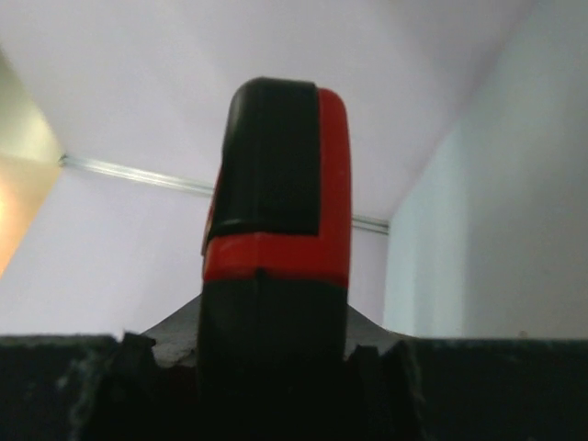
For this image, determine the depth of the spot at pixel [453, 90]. 0.715 m
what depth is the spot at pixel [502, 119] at 0.570 m
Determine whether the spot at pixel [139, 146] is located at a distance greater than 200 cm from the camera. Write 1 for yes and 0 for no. 0
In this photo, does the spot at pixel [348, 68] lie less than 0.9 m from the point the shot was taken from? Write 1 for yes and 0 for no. 1
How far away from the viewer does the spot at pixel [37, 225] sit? 1.009 m
